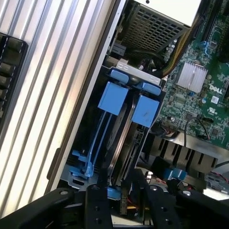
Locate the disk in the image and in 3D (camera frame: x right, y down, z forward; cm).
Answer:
(116, 102), at (0.2, -1.1, 17.5)

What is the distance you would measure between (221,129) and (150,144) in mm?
176

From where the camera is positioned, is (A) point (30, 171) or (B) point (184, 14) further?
(A) point (30, 171)

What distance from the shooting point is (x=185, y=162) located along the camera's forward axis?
0.26 meters

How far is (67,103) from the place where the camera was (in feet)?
1.07

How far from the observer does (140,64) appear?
0.32 metres

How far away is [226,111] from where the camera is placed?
34.7 cm

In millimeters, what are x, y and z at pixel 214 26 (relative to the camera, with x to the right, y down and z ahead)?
(176, -155, 336)

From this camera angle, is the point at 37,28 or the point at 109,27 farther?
the point at 37,28

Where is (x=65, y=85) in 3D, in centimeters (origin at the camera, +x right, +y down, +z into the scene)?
(-8.5, -5.1, 32.3)

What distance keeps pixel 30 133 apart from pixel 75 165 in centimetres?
15.0

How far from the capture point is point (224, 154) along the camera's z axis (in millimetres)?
361

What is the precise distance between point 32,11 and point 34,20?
0.01 metres

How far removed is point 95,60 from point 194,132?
25.4 cm

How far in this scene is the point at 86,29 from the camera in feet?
1.07

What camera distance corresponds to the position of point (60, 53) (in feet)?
1.05

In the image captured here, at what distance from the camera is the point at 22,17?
306 mm

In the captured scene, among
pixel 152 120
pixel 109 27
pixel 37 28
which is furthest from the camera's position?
pixel 37 28
